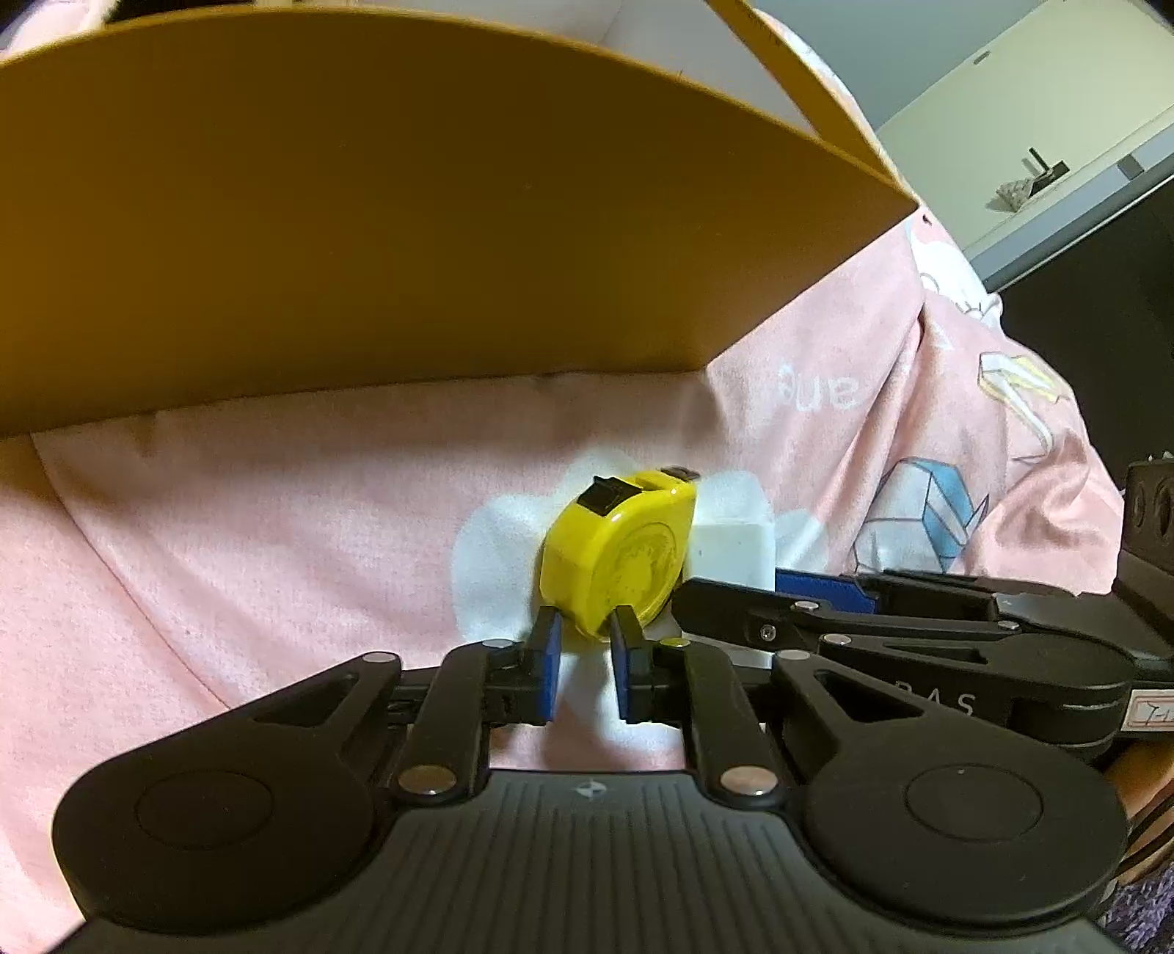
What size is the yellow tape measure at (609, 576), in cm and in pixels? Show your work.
Actual size: about 4.7 cm
Edges: (598, 640), (626, 479)
Apparent size = sqrt((626 - 598)^2 + (640 - 479)^2) = 163 px
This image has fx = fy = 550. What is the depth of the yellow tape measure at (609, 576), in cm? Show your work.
Depth = focal length * actual size / apparent size = 550 * 4.7 / 163 = 15.9 cm
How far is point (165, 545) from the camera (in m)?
0.116
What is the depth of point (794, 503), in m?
0.225
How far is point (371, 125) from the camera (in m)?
0.070
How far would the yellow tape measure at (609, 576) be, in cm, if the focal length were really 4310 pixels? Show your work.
Depth = focal length * actual size / apparent size = 4310 * 4.7 / 163 = 124.3 cm
